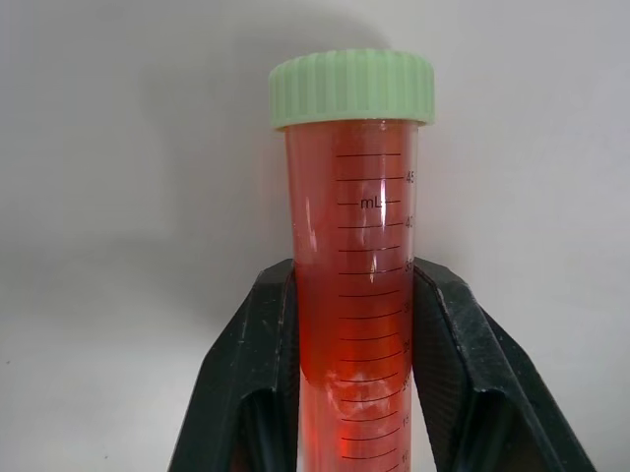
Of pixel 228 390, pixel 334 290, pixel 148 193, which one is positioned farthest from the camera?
pixel 148 193

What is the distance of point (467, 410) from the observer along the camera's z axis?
0.196ft

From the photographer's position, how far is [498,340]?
0.07 metres

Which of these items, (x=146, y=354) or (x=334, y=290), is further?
(x=146, y=354)

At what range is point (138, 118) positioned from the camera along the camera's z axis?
0.10 metres

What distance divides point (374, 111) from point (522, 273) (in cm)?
6.7

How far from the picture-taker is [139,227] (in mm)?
103

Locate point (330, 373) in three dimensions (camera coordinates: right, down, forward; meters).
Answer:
(0.003, 0.030, 0.085)

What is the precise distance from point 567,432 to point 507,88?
3.09 inches

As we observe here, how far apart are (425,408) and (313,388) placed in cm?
2.5

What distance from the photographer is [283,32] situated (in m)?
0.09

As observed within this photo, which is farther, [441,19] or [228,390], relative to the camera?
[441,19]

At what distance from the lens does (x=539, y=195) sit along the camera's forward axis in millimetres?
101

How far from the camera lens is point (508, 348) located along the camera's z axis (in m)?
0.06

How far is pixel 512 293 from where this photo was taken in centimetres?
10.7

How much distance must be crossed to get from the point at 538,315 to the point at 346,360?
0.06m

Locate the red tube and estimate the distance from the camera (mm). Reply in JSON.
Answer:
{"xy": [350, 296], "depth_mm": 78}

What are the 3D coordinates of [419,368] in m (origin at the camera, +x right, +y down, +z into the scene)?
(0.022, 0.028, 0.083)
